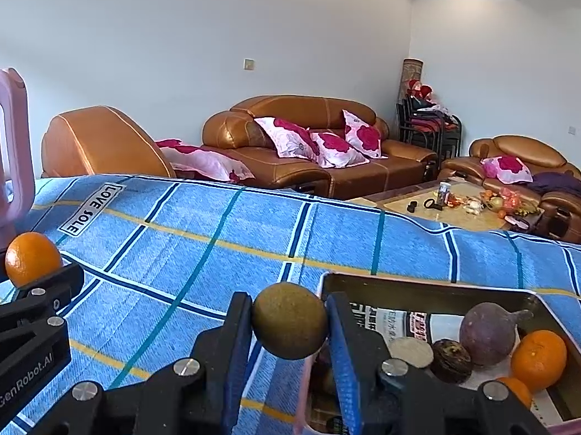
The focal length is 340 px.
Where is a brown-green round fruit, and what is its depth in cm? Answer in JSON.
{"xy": [289, 321], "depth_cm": 10.6}
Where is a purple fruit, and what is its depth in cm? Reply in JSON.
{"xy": [489, 332], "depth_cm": 20.2}
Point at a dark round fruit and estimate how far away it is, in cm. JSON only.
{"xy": [452, 362], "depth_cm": 19.3}
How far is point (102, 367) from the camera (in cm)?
19.1
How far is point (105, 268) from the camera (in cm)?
28.8
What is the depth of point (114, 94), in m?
1.954
